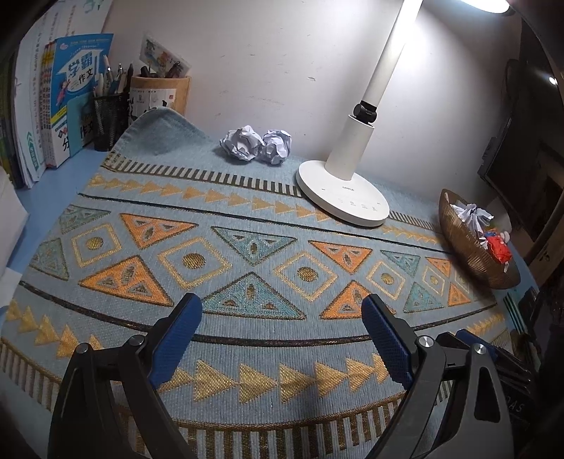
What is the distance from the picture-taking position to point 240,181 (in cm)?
27.3

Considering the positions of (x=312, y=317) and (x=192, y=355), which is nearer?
(x=192, y=355)

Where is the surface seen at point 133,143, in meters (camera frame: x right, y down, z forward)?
(-0.204, -0.128, 0.232)

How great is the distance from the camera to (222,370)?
0.11 metres

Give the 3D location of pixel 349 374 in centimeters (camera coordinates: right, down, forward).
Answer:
(5.2, 10.3, 13.1)

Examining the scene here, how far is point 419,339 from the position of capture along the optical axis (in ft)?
0.21

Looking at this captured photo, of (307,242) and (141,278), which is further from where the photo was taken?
(307,242)

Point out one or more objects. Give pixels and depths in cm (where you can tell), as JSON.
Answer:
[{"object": "patterned mat", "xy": [247, 247], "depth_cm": 19.6}, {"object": "desk lamp", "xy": [344, 198], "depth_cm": 28.7}, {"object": "mesh pen holder", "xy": [109, 117]}]

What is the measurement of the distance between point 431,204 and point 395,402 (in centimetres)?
50.1

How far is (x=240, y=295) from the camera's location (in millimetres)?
159

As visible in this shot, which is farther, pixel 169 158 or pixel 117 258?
pixel 169 158

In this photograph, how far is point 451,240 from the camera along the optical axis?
293mm

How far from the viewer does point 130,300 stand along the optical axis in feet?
0.41

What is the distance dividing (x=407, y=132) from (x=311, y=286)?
38.0 centimetres

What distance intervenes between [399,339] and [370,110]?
0.31 m

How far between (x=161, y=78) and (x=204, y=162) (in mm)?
144

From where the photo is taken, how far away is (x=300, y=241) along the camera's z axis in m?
0.22

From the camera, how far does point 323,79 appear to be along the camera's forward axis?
28.5 centimetres
